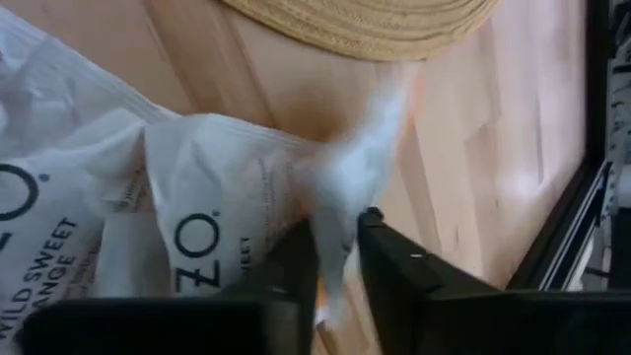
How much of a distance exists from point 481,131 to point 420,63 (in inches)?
3.21

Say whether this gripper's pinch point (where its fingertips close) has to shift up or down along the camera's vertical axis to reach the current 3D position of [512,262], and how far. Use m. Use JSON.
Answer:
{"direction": "down", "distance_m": 0.057}

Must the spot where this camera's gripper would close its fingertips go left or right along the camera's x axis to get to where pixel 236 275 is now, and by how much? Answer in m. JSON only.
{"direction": "left", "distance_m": 0.032}

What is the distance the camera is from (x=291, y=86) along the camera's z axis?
0.119m

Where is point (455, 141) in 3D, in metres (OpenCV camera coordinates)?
(0.086, -0.021, 0.195)

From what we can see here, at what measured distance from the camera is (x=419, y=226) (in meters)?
0.183

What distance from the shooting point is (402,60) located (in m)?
0.156

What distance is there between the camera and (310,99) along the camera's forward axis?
12.4cm

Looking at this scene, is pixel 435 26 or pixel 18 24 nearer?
pixel 18 24

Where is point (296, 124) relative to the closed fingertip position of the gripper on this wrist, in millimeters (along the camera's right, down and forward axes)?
(-17, -38, 12)

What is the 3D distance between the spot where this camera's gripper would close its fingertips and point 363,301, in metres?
0.065

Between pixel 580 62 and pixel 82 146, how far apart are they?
0.449 meters

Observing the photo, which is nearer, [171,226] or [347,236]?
[171,226]

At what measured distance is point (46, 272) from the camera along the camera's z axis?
0.260ft

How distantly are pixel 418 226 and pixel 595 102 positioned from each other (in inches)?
13.38

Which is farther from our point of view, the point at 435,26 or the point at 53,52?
the point at 435,26

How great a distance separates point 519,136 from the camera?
25.9 cm

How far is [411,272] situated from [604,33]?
423 millimetres

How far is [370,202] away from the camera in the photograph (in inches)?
4.53

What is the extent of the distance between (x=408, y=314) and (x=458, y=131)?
6.24 inches

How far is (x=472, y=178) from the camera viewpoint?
0.215 meters

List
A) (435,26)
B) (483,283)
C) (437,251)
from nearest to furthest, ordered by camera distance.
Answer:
1. (483,283)
2. (435,26)
3. (437,251)

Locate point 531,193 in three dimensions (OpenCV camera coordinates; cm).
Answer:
(19.9, 1.6, 29.2)

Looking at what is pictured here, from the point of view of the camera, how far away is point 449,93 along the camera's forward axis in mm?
184

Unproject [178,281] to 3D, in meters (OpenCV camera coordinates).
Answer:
(-0.035, 0.027, 0.082)

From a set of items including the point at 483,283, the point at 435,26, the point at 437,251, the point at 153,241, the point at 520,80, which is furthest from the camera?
the point at 520,80

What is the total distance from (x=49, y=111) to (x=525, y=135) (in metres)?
0.306
